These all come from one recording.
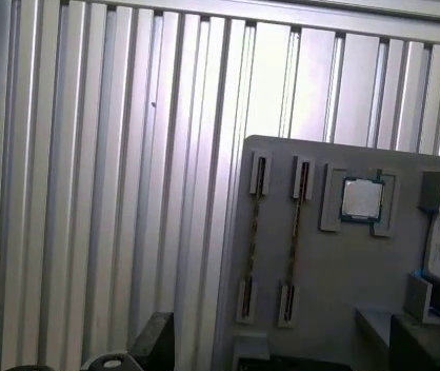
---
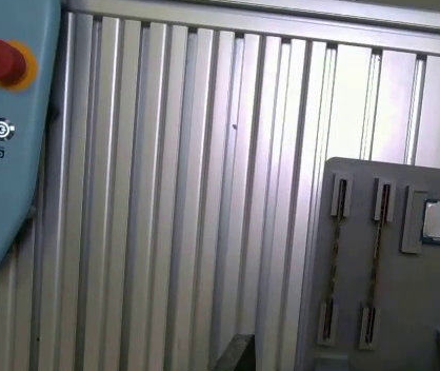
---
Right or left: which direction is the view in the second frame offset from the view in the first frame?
Left
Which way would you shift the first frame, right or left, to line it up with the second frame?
Right
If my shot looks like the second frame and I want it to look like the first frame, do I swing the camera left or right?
Right
